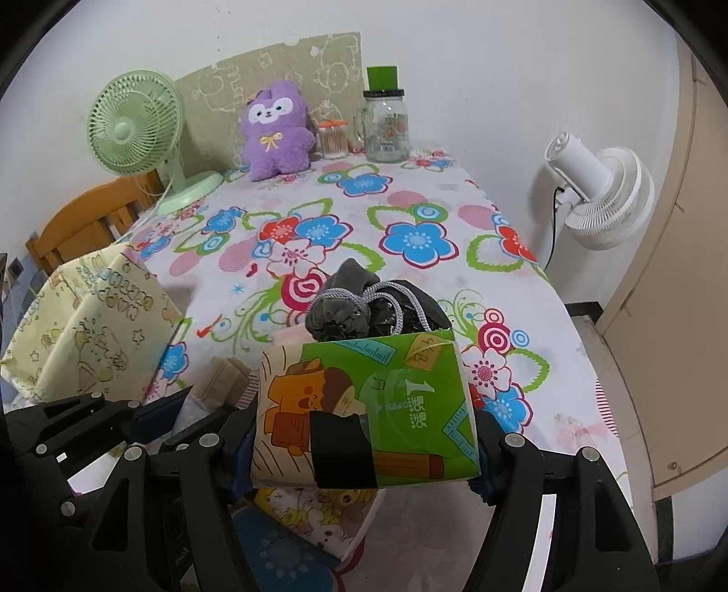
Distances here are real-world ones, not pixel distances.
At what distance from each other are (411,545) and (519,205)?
2.644 ft

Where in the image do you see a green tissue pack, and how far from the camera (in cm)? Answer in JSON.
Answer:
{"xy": [364, 410], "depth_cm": 8.0}

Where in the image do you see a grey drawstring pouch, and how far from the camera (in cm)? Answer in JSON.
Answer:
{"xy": [351, 300], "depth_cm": 16.9}

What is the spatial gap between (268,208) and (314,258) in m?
0.16

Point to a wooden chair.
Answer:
(87,223)

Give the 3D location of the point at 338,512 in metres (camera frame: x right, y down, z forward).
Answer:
(-0.011, 0.096, 0.109)

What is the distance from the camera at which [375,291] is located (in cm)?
17.8

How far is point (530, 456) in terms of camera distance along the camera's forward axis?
2.49 inches

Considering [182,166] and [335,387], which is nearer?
[335,387]

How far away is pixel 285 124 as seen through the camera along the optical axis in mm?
418

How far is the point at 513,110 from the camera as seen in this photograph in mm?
461

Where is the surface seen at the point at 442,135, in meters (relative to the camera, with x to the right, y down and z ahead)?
(0.185, -0.403, 0.532)

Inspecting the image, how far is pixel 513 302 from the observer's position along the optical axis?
0.22 m

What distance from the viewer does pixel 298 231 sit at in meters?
0.32

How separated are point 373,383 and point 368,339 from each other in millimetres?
16

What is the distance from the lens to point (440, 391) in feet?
0.26

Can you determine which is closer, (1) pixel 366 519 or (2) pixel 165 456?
(2) pixel 165 456

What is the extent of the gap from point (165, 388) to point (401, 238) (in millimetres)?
269

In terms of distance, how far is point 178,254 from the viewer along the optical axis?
327 millimetres
